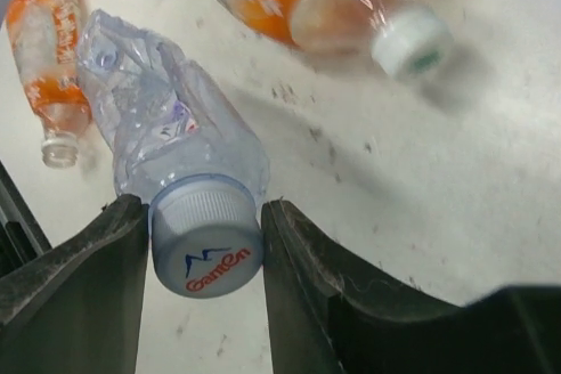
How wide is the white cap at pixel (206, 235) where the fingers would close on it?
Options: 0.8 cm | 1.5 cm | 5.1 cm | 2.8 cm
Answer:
2.8 cm
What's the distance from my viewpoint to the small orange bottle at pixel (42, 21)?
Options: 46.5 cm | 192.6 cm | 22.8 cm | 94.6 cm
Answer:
46.5 cm
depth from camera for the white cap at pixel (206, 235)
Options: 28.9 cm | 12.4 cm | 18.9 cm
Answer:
12.4 cm
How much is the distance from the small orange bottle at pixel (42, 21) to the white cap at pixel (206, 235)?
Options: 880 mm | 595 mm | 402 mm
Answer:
402 mm
